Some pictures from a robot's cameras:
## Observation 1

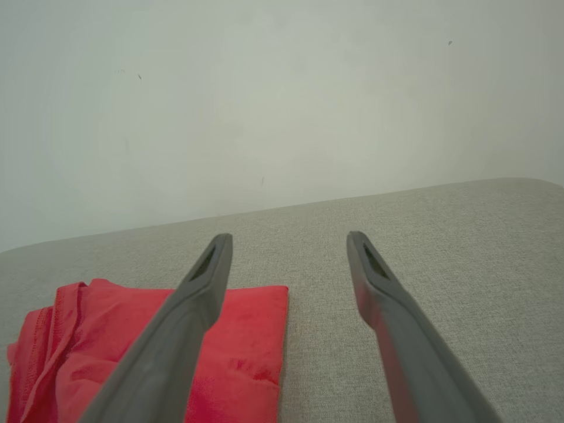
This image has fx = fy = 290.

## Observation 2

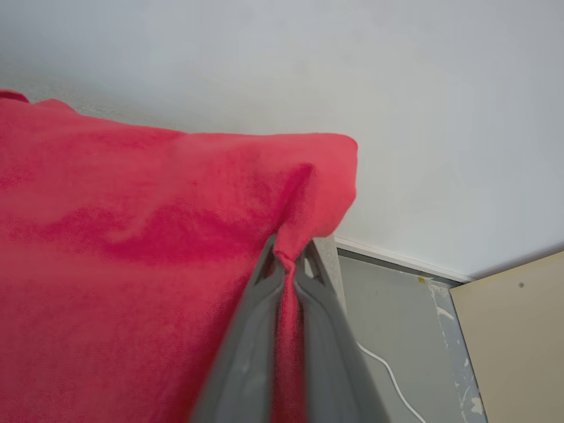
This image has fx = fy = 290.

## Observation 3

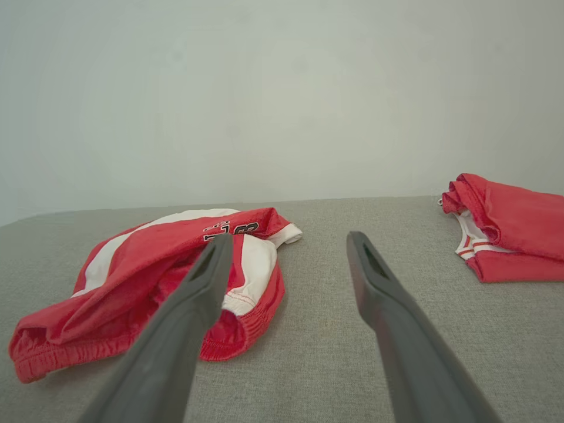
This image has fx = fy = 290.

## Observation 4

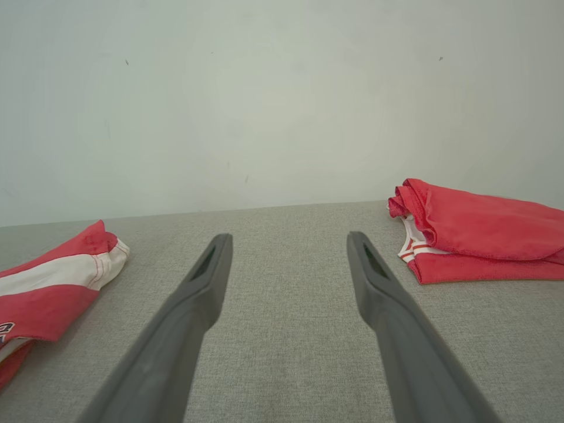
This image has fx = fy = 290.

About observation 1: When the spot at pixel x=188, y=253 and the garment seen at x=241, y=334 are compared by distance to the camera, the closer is the garment seen at x=241, y=334.
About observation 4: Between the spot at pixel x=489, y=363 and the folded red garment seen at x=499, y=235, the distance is fifteen centimetres.
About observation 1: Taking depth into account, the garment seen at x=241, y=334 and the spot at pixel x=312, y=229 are nineteen centimetres apart.
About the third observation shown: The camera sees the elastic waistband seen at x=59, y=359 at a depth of twenty centimetres.
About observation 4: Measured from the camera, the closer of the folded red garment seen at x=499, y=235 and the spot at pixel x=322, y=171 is the folded red garment seen at x=499, y=235.
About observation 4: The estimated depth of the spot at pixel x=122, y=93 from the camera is fifty-eight centimetres.
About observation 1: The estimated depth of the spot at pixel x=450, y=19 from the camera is forty-eight centimetres.
